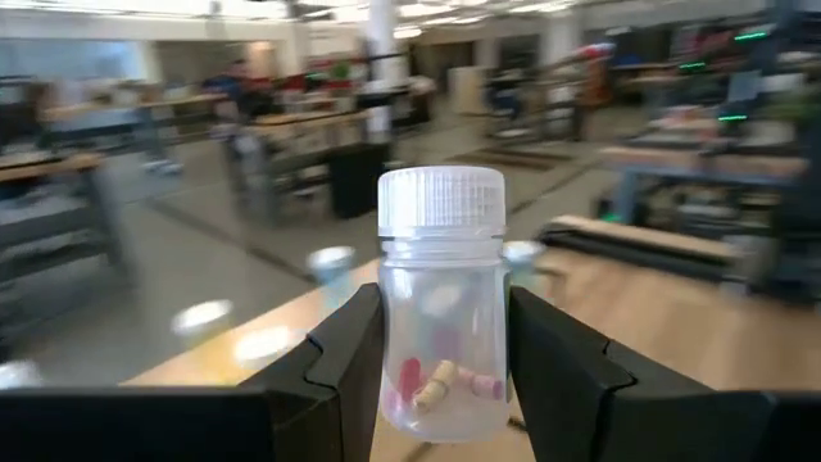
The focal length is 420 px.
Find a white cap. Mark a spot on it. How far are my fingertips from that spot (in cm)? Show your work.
Where the fingertips would meet: at (451, 307), depth ≈ 11.0 cm
White cap: at (440, 200), depth ≈ 9.6 cm
Ahead = object depth - fingertip depth = 9.6 - 11.0 = -1.4 cm
Right of the fingertips ≈ -0.4 cm
Down from the fingertips ≈ -2.7 cm
Distance = √(ahead² + right² + down²) = √((-1.4)² + (-0.4)² + (-2.7)²) = 3.1 cm
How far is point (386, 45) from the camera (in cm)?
485.4
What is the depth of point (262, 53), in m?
4.98
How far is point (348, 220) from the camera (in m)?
3.70
